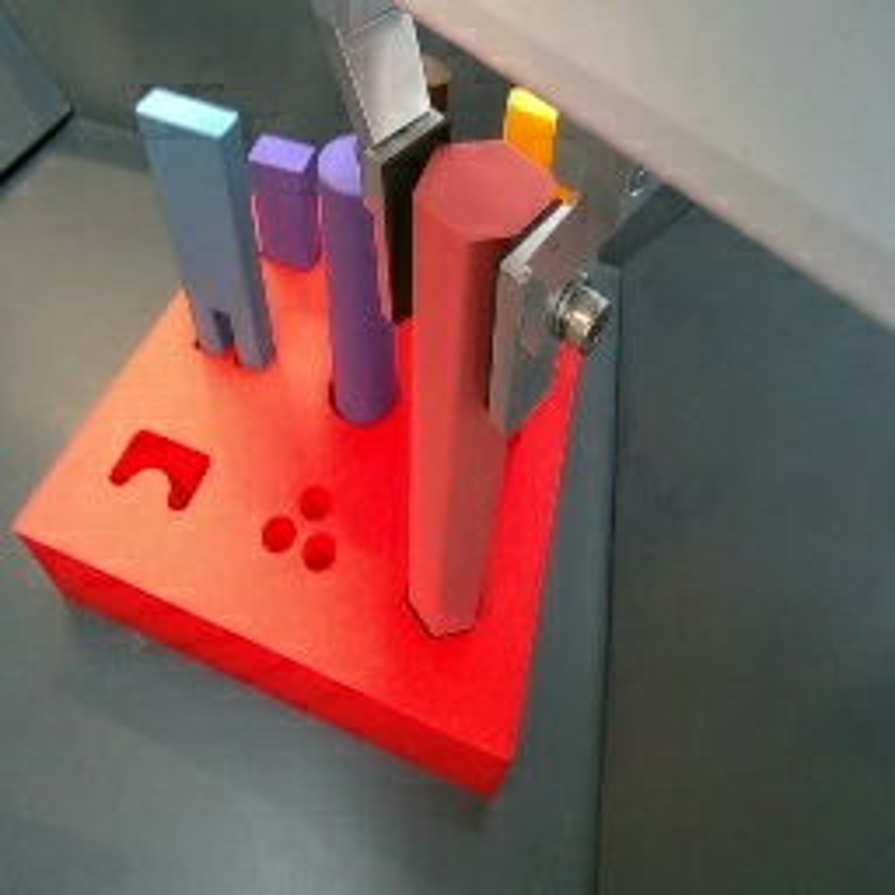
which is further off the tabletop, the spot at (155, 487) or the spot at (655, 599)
the spot at (155, 487)
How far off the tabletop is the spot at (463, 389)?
6.3 in
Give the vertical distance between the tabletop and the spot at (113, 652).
0.0 in
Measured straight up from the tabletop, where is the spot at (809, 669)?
2.9 in
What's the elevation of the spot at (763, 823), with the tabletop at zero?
2.3 in
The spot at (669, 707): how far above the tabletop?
1.2 in
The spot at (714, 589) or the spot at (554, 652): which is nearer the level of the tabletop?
the spot at (554, 652)
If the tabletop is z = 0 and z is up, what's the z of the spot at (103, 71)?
1.3 in
